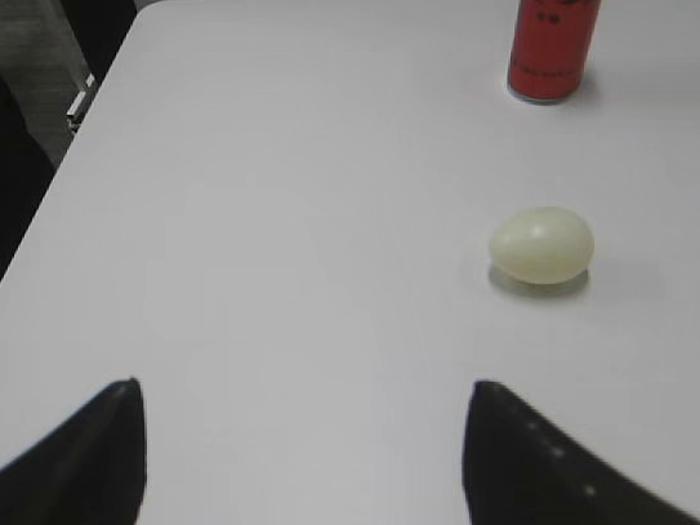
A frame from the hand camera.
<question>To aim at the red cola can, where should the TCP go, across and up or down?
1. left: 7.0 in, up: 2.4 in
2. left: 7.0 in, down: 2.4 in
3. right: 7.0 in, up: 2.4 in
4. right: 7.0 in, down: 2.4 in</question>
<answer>3.</answer>
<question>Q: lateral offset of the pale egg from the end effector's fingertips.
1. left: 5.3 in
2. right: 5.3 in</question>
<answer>2.</answer>
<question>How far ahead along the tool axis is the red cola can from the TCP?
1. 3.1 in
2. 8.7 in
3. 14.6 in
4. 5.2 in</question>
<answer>3.</answer>
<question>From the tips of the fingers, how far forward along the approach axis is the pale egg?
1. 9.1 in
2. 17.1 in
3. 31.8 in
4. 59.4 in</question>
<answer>1.</answer>
